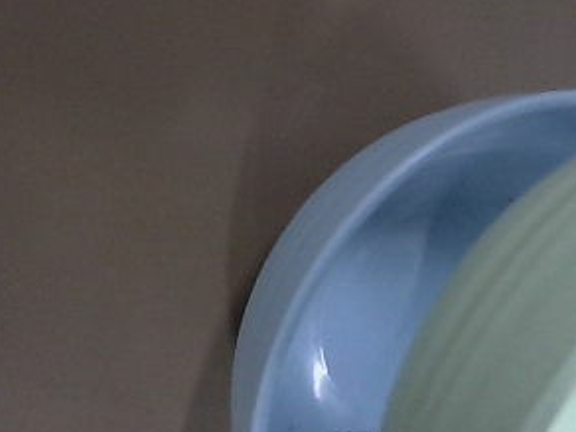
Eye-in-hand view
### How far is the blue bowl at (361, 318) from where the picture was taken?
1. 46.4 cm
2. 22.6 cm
2

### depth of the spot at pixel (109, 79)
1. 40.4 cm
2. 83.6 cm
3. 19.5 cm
3

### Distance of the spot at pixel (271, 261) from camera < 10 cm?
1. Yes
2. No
2

